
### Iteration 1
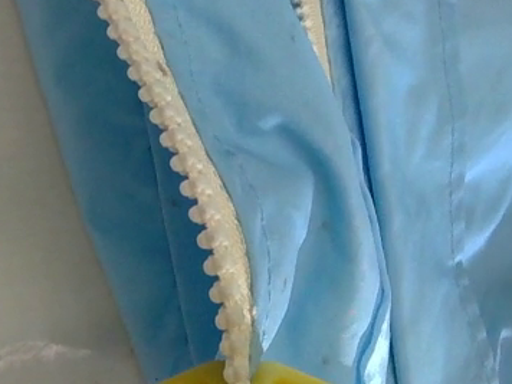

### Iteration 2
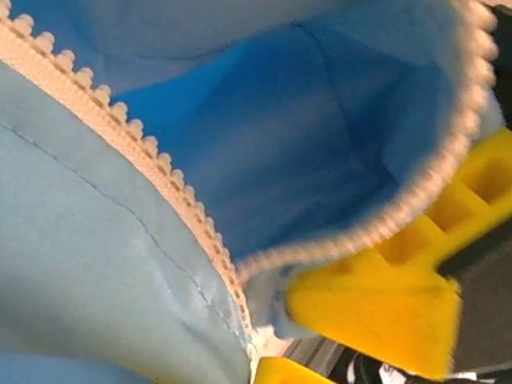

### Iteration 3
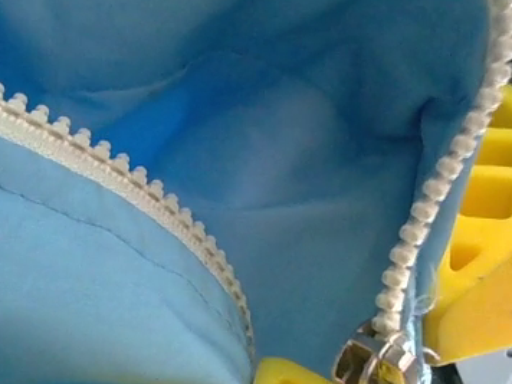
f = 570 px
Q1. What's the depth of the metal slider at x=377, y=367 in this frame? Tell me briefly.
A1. Roughly 9.0 cm.

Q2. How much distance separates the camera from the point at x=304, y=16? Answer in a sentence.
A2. The point at x=304, y=16 sits about 11.0 cm away.

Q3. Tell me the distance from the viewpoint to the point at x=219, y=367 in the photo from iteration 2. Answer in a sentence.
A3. It's 8.1 cm away.

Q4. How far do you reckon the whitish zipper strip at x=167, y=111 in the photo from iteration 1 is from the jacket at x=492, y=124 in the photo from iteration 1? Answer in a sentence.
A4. It's about 16.0 cm.

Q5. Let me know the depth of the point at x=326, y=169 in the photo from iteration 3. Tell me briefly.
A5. Roughly 11.9 cm from the viewpoint.

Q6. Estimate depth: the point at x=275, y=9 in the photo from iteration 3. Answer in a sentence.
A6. I'd estimate 11.0 cm.

